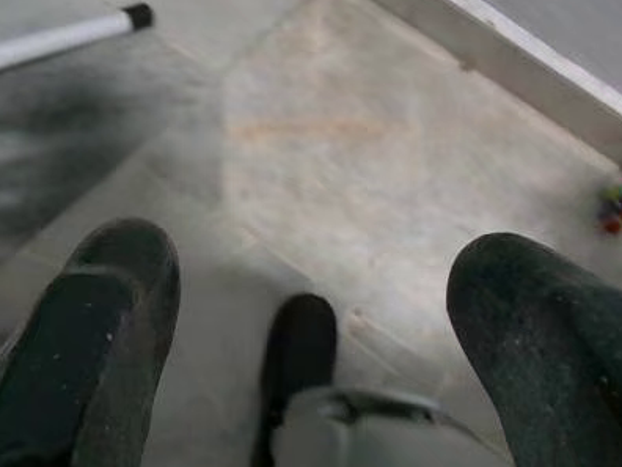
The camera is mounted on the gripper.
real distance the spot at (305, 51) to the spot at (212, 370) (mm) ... 349
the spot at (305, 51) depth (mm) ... 690
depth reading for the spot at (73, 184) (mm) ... 656
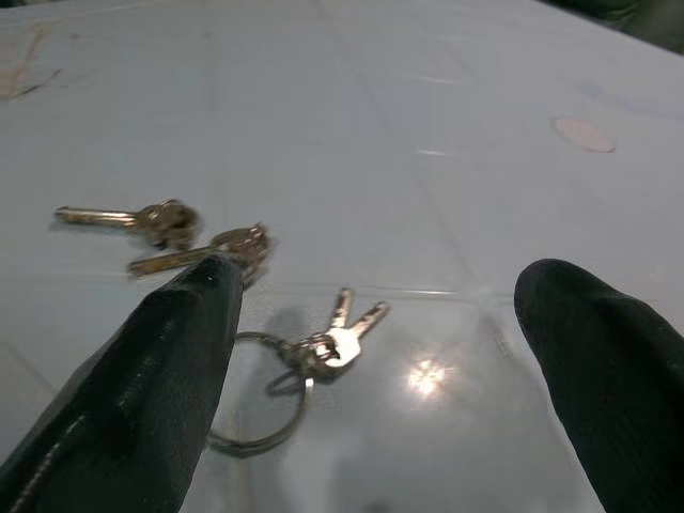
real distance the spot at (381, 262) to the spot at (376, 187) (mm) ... 55
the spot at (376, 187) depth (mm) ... 227
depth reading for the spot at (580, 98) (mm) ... 378
